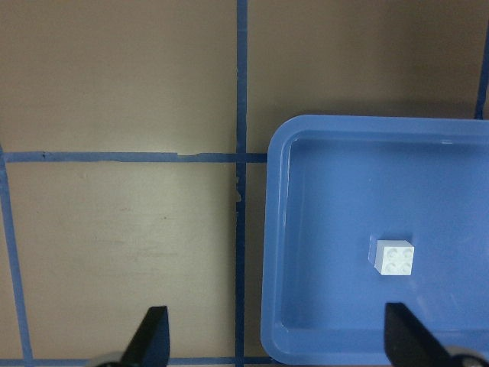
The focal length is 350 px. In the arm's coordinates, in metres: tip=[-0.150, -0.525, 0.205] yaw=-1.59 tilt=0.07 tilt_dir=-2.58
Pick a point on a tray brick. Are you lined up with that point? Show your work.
Tray brick: pixel (393, 255)
Going straight down, the gripper lands at: (251, 204)
Gap right in the picture ≈ 0.145 m
Gap up in the picture ≈ -0.054 m
Picture right, in the arm's axes = (cos(yaw), sin(yaw)) = (cos(-1.59), sin(-1.59)) = (-0.019, -1.000)
Picture up, in the arm's axes = (-sin(yaw), cos(yaw)) = (1.000, -0.019)
Move = gap right × picture right + gap up × picture up = 0.145 × (-0.019, -1.000) + (-0.054) × (1.000, -0.019) = (-0.057, -0.144) m
New position = tip + move = (-0.150, -0.525) + (-0.057, -0.144) = (-0.207, -0.669) m
Distance to move = √((-0.057)² + (-0.144)²) = 0.155 m
Lined up (within 0.02 m)? 0.155 ≥ 0.02, so no
